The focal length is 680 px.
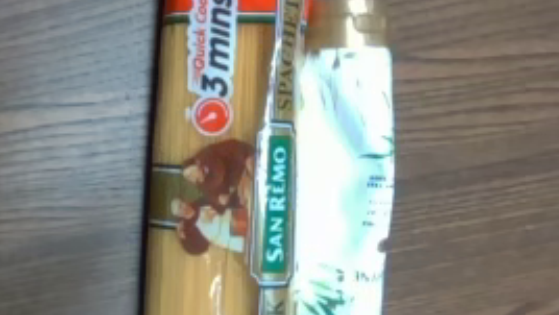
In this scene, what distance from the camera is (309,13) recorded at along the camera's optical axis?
1.159ft

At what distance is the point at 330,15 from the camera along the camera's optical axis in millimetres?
350

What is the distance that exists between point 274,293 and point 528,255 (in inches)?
7.57

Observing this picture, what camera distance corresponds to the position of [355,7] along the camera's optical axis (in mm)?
352

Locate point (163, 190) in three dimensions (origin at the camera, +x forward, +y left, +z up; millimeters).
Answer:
(339, 59, -17)

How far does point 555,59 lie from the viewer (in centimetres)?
45.3

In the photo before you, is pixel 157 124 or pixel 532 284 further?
pixel 532 284

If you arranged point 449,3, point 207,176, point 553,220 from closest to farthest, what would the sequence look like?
point 207,176
point 449,3
point 553,220

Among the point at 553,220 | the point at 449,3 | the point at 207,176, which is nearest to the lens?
the point at 207,176

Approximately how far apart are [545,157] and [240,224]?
0.729 feet

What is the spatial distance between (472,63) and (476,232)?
0.103 metres

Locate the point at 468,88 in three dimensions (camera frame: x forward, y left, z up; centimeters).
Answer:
(43.0, -11.3, 4.2)

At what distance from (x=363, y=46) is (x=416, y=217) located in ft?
0.386

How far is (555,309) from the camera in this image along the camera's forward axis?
17.88 inches

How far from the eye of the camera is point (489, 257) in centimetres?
43.6

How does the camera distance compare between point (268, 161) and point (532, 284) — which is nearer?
point (268, 161)

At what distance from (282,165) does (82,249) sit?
4.48 inches

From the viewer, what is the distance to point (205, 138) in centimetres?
33.6

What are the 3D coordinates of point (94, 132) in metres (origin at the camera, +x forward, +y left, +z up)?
(0.349, 0.098, 0.013)

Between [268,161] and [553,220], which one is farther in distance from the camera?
[553,220]

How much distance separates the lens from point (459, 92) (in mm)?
428

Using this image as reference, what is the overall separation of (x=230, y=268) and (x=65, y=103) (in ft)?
0.395

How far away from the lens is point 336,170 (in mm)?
355
